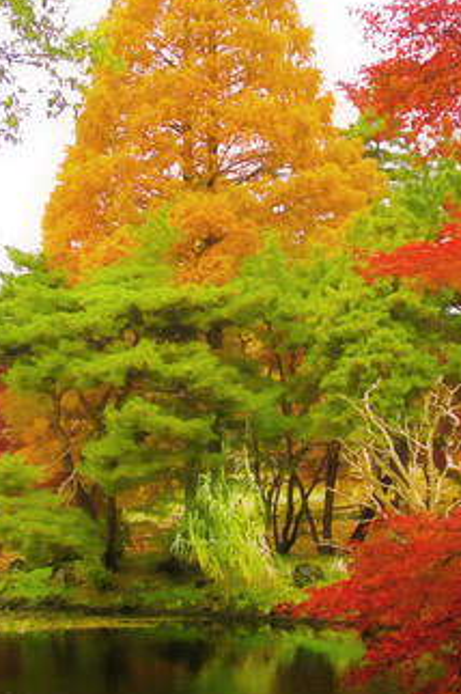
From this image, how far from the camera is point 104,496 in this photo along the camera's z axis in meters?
18.7

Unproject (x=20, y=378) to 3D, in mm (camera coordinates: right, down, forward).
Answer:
(-3187, 459, 16617)

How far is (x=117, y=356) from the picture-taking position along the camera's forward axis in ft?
52.0

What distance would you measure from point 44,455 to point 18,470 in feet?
4.87

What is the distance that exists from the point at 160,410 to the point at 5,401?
10.5ft

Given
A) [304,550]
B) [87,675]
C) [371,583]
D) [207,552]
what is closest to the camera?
[371,583]

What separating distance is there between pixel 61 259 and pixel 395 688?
9.99 metres

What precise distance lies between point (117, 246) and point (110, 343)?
158 cm

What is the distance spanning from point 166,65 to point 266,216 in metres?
2.97

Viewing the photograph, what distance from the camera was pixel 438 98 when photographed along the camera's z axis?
4850 millimetres

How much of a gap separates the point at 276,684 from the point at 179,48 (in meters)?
10.3

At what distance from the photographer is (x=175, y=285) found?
17.1m

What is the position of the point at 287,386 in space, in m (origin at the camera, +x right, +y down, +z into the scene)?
(0.93, 0.64, 17.46)

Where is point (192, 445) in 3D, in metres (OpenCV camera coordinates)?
(-0.57, 1.48, 16.55)

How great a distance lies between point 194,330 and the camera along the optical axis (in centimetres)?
1695

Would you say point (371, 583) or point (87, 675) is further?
point (87, 675)

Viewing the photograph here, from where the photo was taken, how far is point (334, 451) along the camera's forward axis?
19274 millimetres

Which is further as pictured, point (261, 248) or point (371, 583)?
point (261, 248)

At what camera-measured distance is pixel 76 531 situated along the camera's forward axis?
17.0 meters

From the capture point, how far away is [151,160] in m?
17.2

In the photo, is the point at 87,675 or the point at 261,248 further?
the point at 261,248

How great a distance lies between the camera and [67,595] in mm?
17243

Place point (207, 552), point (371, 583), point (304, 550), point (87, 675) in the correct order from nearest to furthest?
point (371, 583) → point (87, 675) → point (207, 552) → point (304, 550)
